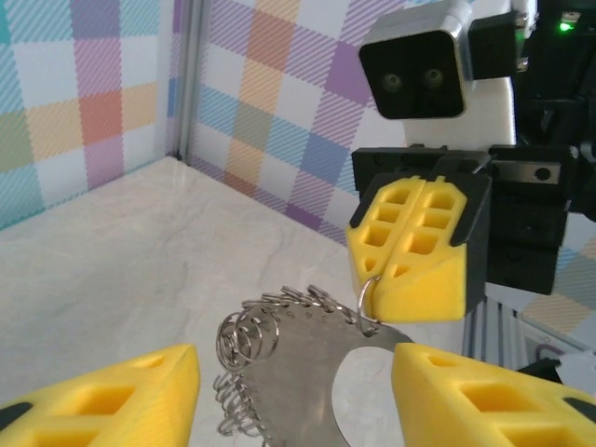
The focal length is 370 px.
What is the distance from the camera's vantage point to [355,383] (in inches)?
19.61

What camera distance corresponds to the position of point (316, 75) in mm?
684

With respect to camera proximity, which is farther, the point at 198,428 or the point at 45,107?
the point at 45,107

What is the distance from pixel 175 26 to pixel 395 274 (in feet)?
2.439

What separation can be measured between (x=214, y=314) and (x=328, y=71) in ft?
1.546

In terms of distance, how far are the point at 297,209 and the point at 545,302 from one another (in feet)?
1.714

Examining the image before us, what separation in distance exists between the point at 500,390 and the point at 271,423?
4.82 inches

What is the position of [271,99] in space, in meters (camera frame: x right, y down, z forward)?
(-0.043, -0.256, 0.745)

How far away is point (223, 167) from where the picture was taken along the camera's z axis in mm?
875

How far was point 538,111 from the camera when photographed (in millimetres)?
206

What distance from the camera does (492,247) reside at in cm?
17.9

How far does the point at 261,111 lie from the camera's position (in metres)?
0.767

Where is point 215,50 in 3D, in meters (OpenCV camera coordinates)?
(-0.159, -0.358, 0.748)

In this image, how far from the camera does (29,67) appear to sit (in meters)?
0.499

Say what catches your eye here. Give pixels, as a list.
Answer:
- keyring (298, 368)

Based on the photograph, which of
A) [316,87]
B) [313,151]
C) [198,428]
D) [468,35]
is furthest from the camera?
[313,151]

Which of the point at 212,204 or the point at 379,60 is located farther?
the point at 212,204

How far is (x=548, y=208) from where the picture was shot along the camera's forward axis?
0.162 metres
